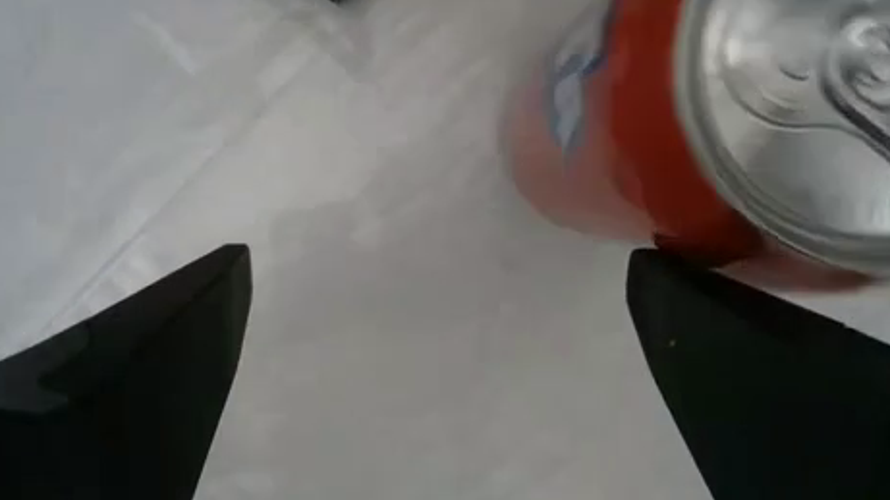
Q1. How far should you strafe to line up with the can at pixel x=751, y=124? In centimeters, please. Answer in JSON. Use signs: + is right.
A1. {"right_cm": 3.9}

